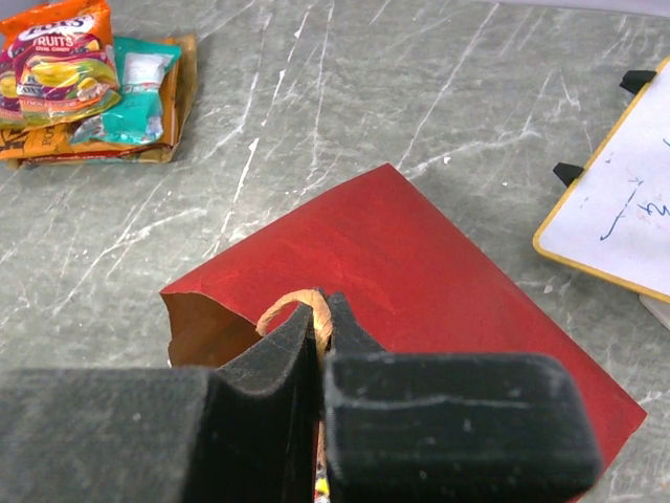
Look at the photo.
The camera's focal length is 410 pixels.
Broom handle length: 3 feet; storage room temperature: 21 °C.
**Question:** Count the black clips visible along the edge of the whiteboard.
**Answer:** There are two black clips visible.

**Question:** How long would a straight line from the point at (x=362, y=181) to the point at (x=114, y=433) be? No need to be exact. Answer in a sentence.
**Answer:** The point at (x=362, y=181) and the point at (x=114, y=433) are 37 centimetres apart.

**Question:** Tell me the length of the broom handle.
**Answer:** The broom handle is 3 feet long.

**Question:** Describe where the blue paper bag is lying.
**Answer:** The bag is red, not blue; it's on the grey marbled surface.

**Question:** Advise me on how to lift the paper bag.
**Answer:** Grip it gently by its twisted handle so the paper doesn't crease or tear.

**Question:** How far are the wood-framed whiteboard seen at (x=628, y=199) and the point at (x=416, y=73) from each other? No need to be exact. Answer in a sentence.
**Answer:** The distance from the wood-framed whiteboard seen at (x=628, y=199) to the point at (x=416, y=73) is 31 centimetres.

